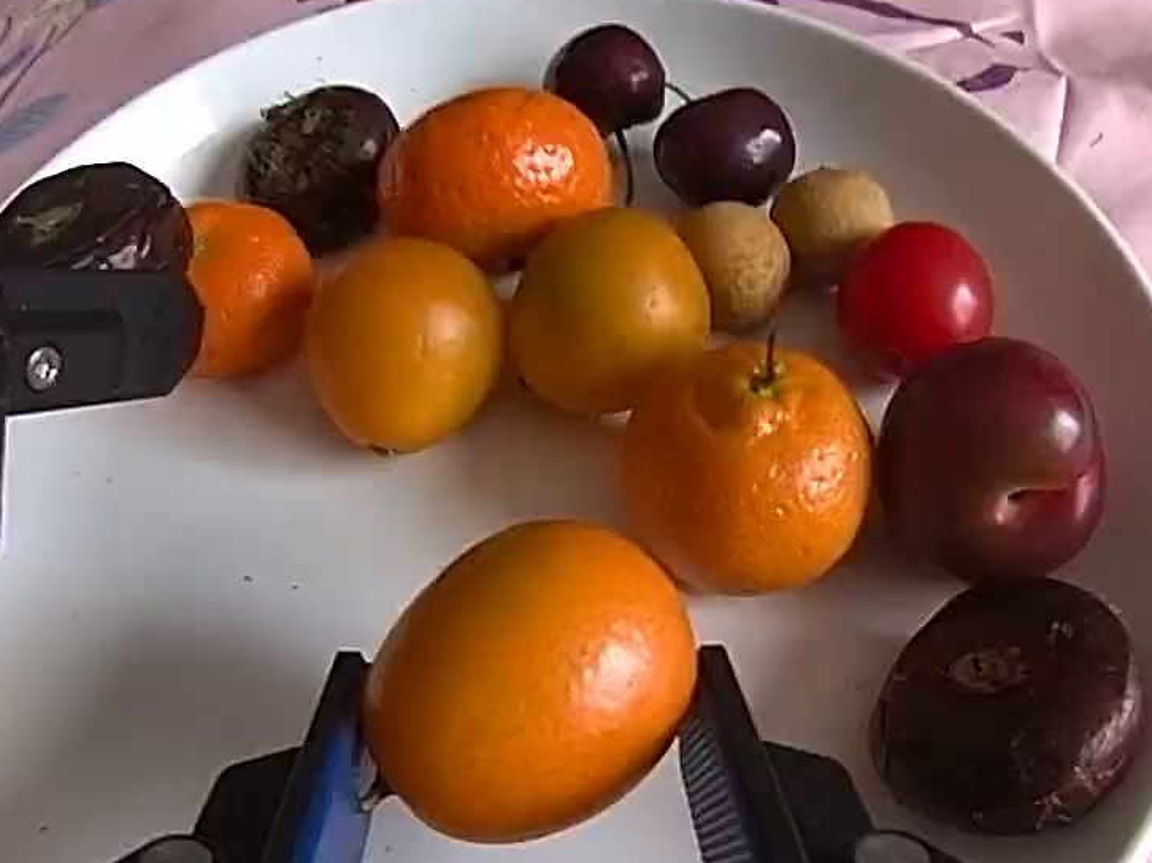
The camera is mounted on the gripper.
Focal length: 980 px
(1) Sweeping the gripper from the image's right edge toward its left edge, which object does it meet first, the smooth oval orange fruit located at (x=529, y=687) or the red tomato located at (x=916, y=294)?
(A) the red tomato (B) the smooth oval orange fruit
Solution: A
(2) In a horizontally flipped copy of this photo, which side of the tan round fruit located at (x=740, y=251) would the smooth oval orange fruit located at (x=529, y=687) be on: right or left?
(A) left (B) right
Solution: B
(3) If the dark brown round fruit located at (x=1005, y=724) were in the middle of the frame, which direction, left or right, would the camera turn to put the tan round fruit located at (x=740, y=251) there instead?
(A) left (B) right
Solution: A
